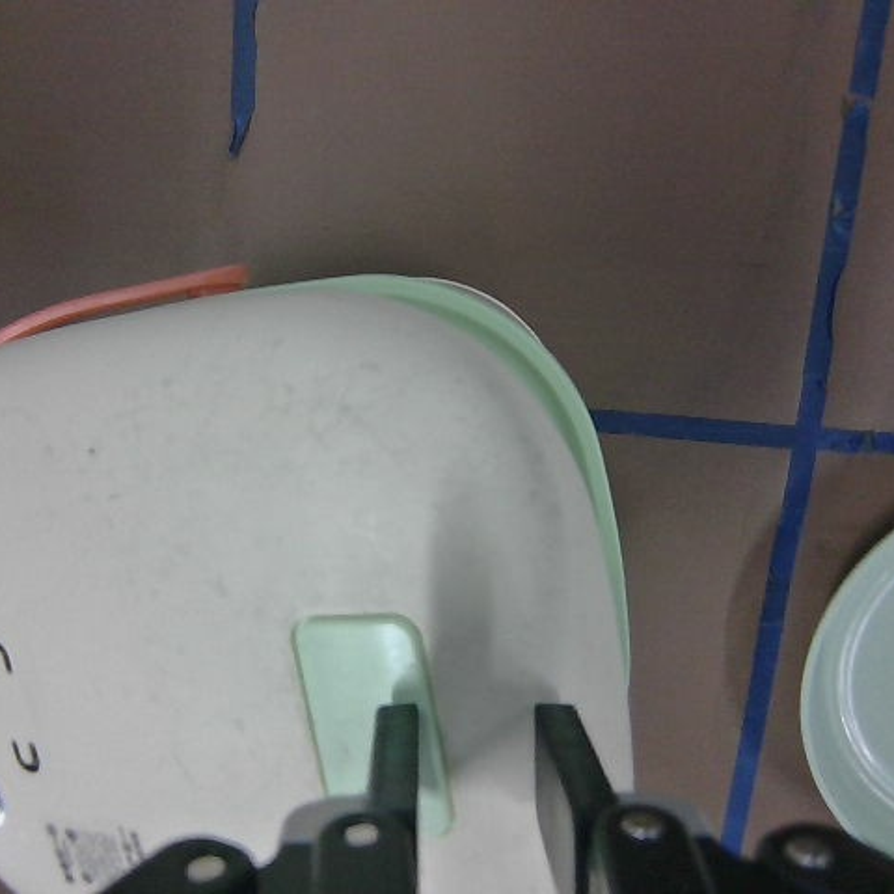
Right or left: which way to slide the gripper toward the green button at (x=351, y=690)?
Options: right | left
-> left
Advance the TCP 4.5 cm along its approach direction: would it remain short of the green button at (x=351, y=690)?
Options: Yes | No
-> No
